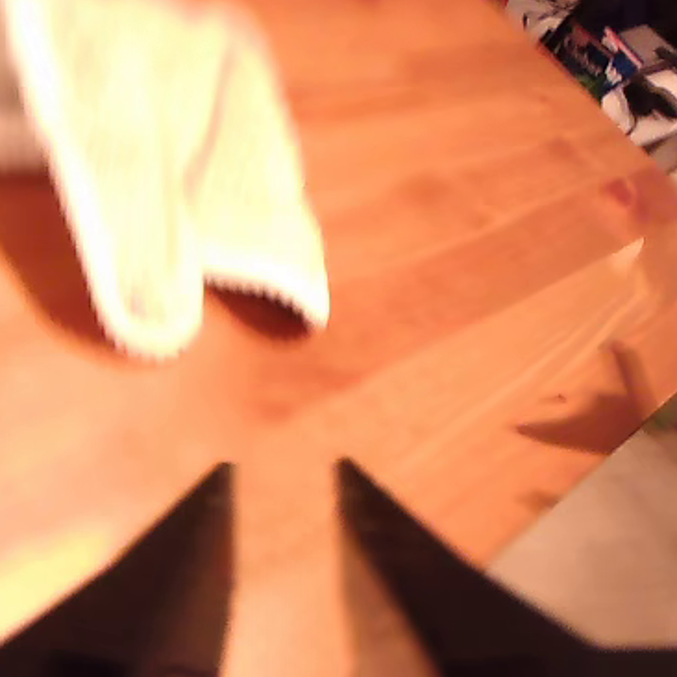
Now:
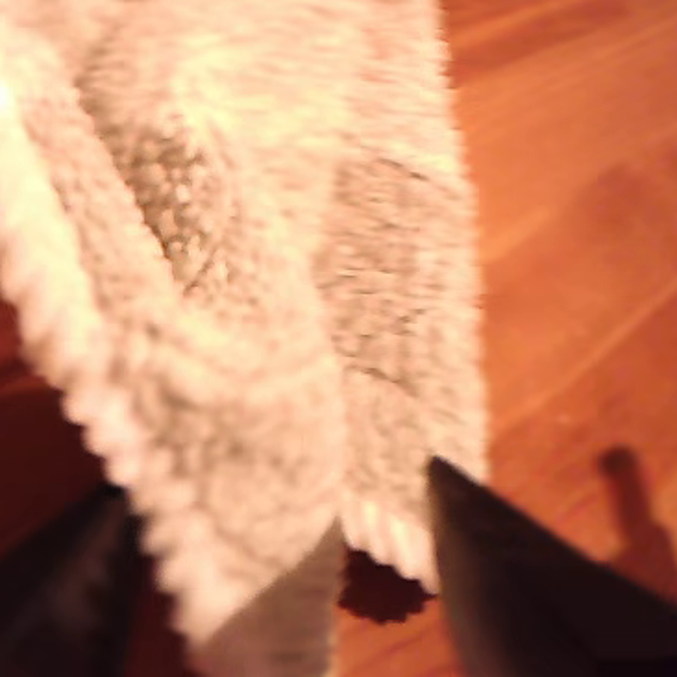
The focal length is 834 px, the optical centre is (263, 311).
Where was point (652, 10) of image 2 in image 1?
[450, 101]
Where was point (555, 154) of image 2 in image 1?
[378, 162]
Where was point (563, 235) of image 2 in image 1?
[386, 200]
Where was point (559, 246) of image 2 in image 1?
[383, 204]
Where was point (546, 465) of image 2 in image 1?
[378, 301]
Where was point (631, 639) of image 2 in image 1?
on the gripper
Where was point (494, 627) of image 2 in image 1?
on the gripper
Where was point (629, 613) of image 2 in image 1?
on the gripper
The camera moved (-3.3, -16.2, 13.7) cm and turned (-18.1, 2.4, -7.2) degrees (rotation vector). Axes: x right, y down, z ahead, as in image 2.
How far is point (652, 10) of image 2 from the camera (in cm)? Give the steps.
Same point in image 1: (450, 101)
Lens distortion: small
Corrected for the turn = (450, 101) rotated by (18.1, -2.4, 7.2) degrees = (483, -182)
Disparity in y = -182 - 10 = -192 px
Pixels from centre = -182 - 311 = -493 px
Depth = (focal length * move down - pixels from centre * move ahead) / disparity = (834 * (-16.2) - (-493) * 13.7) / (-192) = (-13510.8 - (-6754.1)) / (-192) = -6756.7 / (-192) = 35.2 cm
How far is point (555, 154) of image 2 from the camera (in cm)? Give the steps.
Same point in image 1: (378, 162)
Lens distortion: small
Corrected for the turn = (378, 162) rotated by (18.1, -2.4, 7.2) degrees = (391, -118)
Disparity in y = -118 - 154 = -272 px
Pixels from centre = -118 - 311 = -429 px
Depth = (focal length * move down - pixels from centre * move ahead) / disparity = (834 * (-16.2) - (-429) * 13.7) / (-272) = (-13510.8 - (-5877.3)) / (-272) = -7633.5 / (-272) = 28.1 cm
